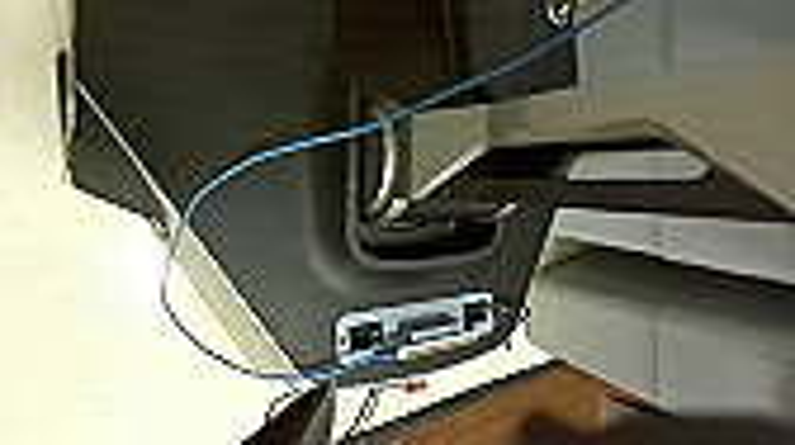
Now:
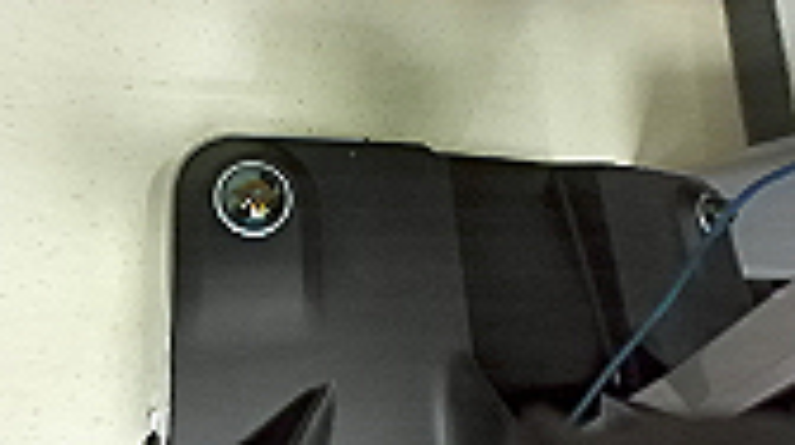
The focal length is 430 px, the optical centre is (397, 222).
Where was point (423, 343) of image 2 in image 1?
[291, 25]
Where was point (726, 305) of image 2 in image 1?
[555, 79]
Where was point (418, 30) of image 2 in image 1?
out of view
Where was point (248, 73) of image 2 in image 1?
out of view
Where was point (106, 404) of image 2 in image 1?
[20, 121]
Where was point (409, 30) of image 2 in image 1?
out of view
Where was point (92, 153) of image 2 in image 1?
out of view
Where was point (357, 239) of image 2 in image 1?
out of view
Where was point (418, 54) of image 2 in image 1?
out of view
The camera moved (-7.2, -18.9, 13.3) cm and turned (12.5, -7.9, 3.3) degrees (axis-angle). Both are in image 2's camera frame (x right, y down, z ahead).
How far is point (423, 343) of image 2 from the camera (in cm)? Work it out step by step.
Same point in image 1: (291, 25)
Lens distortion: small
Without the rotation = (291, 25) rotated by (-12.5, 7.9, -3.3) degrees = (350, 137)
Disparity in y = 137 - 343 = -206 px
Pixels from centre = 137 - 222 = -85 px
Depth = (focal length * move down - pixels from centre * move ahead) / disparity = (430 * (-18.9) - (-85) * 13.3) / (-206) = (-8127 - (-1130.5)) / (-206) = -6996.5 / (-206) = 34.0 cm
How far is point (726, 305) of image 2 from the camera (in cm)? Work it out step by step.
Same point in image 1: (555, 79)
Lens distortion: small
Without the rotation = (555, 79) rotated by (-12.5, 7.9, -3.3) degrees = (610, 162)
Disparity in y = 162 - 305 = -143 px
Pixels from centre = 162 - 222 = -60 px
Depth = (focal length * move down - pixels from centre * move ahead) / disparity = (430 * (-18.9) - (-60) * 13.3) / (-143) = (-8127 - (-798)) / (-143) = -7329 / (-143) = 51.3 cm
